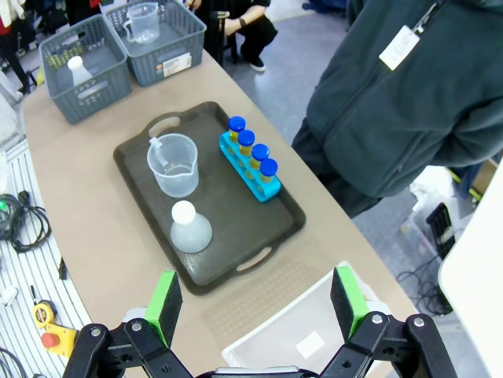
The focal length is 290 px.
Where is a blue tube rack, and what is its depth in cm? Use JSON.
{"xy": [264, 190], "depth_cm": 57.7}
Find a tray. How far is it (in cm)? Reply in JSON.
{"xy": [250, 228], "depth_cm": 59.6}
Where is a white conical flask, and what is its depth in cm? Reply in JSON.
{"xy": [191, 228], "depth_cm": 48.5}
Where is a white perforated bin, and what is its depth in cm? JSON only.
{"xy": [302, 336], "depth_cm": 52.0}
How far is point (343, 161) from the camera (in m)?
0.67
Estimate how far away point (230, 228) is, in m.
0.59
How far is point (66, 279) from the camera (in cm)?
62.2
